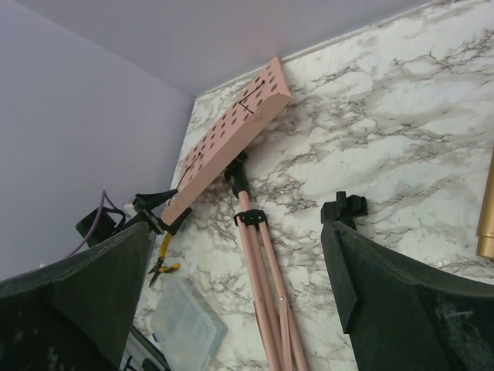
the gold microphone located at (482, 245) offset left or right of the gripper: right: 24.8 cm
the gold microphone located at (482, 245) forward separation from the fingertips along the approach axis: 7.2 cm
